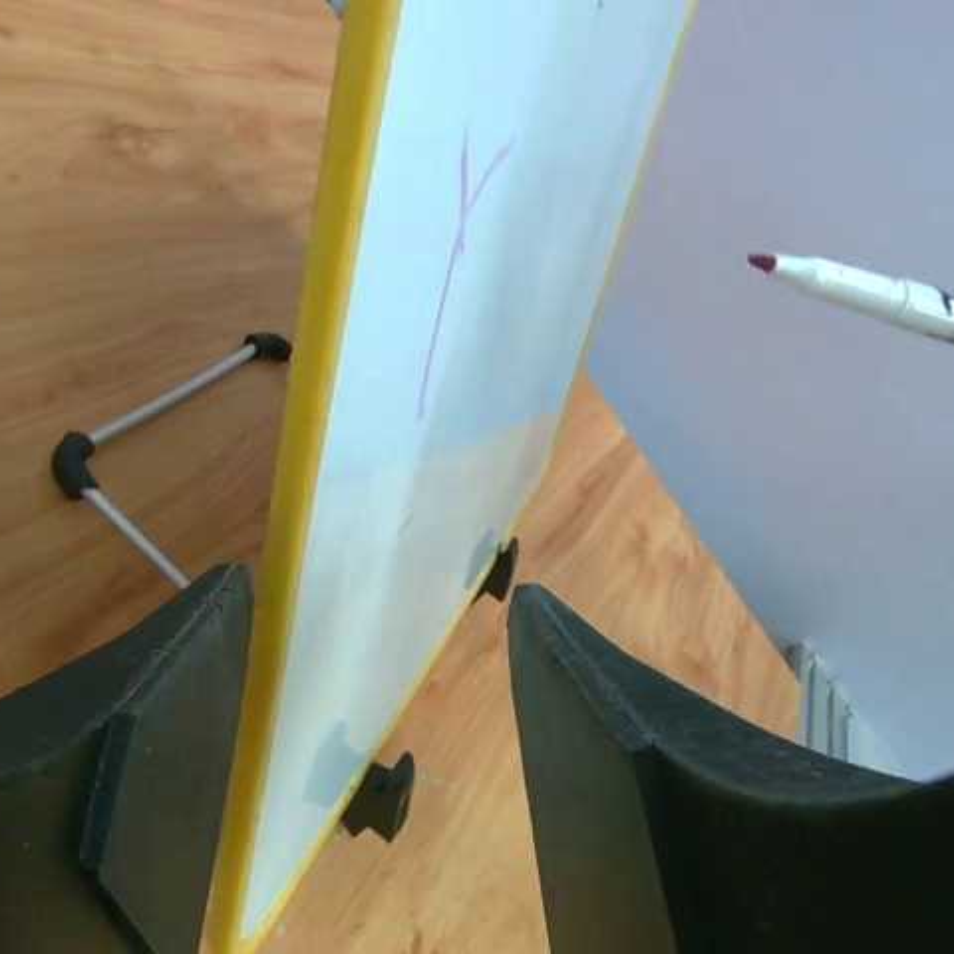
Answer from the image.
Input: Is nudging the marker located at column 937, row 313 to the right in the camera frame the way to close the gap between it and the gripper?
Output: no
Input: From the camera's view, does the marker located at column 937, row 313 add to the count of things on the gripper's right side?
Output: yes
